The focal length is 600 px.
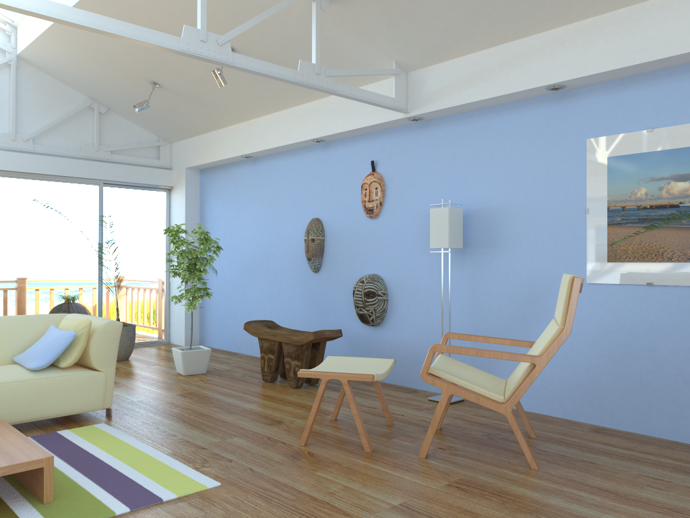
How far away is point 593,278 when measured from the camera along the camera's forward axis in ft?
12.6

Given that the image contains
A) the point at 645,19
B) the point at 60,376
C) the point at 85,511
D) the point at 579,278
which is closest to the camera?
the point at 85,511

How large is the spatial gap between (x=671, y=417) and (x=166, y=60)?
5.02 meters

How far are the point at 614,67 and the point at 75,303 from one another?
5.95m

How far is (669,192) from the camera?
3.53m

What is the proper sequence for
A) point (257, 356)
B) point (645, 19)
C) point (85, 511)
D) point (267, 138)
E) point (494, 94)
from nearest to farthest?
point (85, 511), point (645, 19), point (494, 94), point (267, 138), point (257, 356)

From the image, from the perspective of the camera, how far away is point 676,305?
3.50m

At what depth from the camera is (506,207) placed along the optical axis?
4.33 m

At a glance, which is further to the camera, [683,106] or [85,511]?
[683,106]

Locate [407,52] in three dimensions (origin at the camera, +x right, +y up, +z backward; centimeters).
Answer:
(47, 156, -450)

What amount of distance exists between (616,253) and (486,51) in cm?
167

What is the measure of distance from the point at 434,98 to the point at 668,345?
2357mm

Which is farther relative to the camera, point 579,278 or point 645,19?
point 645,19

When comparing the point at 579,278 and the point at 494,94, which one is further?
the point at 494,94

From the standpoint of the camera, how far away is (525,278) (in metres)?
4.21

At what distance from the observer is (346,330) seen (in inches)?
218

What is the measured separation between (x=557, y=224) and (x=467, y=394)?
5.05ft

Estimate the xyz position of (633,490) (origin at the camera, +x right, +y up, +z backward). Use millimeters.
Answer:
(1325, -1062, -2742)

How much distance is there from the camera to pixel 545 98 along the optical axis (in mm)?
4113

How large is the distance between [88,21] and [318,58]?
5.09ft

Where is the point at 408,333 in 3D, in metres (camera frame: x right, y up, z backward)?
(0.53, -0.62, -5.00)

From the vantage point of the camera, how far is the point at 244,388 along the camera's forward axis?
195 inches

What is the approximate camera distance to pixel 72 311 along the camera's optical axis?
22.4 feet
